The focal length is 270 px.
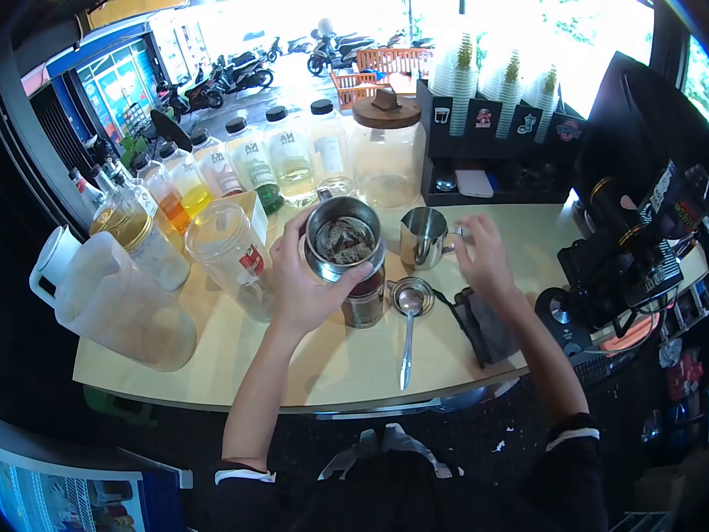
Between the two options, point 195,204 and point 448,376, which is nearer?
point 448,376

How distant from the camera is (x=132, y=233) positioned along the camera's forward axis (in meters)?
0.378

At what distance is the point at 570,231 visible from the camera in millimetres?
497

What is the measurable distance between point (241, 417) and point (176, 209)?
518 millimetres

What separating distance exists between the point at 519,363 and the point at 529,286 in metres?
0.159

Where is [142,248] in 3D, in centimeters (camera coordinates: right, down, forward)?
(-39.2, -3.6, 39.2)

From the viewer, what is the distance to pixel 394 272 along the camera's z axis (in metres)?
0.482

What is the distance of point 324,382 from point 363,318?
0.380ft

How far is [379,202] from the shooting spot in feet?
1.919

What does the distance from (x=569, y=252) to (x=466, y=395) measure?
0.740 metres

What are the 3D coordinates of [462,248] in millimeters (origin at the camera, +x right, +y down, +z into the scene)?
(149, -25, 354)

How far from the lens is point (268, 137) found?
49.2 cm

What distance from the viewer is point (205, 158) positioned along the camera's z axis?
49.4 cm

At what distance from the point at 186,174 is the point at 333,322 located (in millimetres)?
478

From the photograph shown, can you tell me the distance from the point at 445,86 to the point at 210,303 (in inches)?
23.92

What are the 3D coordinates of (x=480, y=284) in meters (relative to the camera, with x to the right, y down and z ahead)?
(0.166, 0.024, 0.330)

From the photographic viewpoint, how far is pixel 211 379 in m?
0.398

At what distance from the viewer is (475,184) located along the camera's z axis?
53.7 cm

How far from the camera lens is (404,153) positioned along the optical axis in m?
0.609
